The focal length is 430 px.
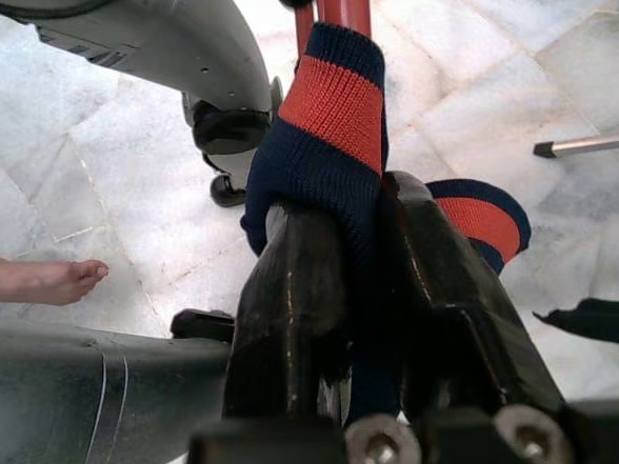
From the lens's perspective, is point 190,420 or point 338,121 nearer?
point 338,121

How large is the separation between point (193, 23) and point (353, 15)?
236 millimetres

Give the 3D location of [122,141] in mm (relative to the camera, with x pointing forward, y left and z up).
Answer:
(841, 371, 180)

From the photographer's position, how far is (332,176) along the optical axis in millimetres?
72

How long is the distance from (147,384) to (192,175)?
0.614 meters

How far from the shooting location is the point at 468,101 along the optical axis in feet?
2.622

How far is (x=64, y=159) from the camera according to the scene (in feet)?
2.768

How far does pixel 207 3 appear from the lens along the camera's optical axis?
0.281 m

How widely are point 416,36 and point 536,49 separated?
0.238m

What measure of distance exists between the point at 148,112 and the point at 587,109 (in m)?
0.856

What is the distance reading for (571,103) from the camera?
78.7 centimetres

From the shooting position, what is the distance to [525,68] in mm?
805

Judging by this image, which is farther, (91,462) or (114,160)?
(114,160)

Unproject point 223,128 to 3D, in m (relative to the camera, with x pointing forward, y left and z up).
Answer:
(0.400, 0.081, 0.098)

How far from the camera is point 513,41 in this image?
0.817 meters

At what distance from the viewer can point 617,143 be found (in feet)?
2.179

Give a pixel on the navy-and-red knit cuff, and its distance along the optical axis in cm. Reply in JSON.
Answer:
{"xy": [331, 130], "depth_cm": 7.5}
